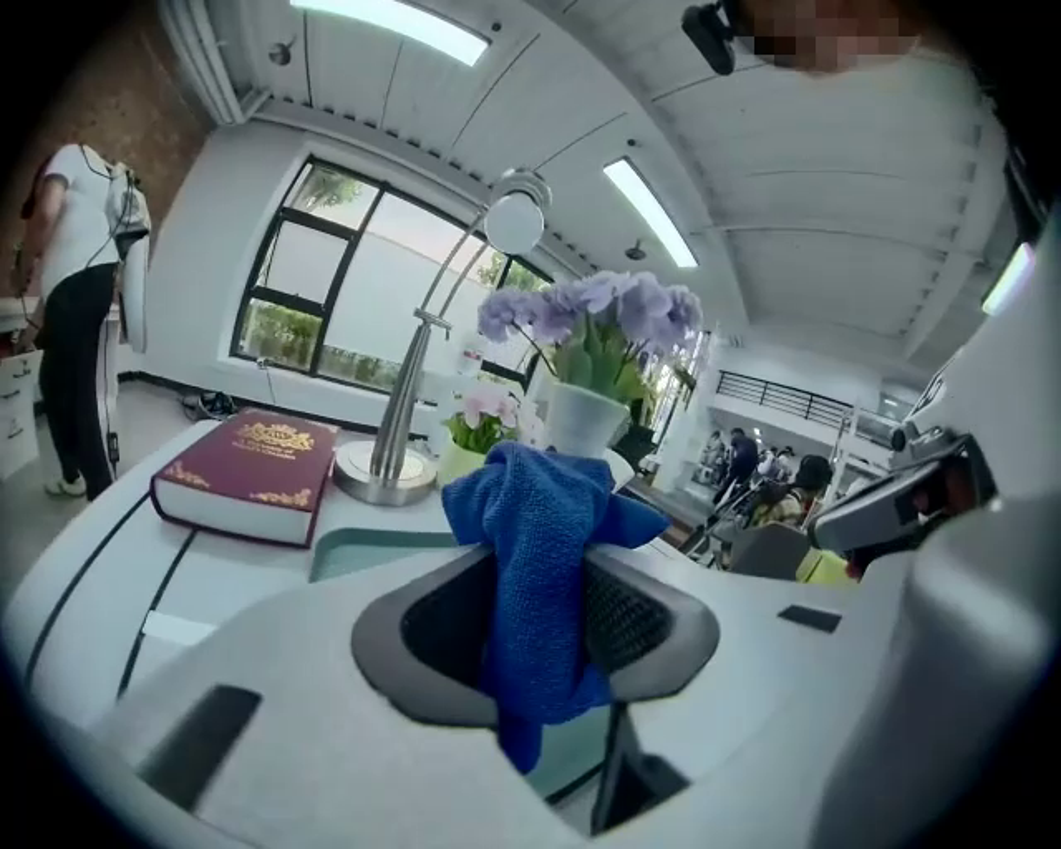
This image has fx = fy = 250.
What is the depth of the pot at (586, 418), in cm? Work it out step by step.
Physical size: about 4.8 cm
Edges: (548, 413), (615, 431)
Apparent size = sqrt((615 - 548)^2 + (431 - 413)^2) = 69 px
Depth = focal length * physical size / apparent size = 250 * 4.8 / 69 = 17.4 cm
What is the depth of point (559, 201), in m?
2.044
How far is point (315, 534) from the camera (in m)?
0.185
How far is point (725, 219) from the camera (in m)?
1.352
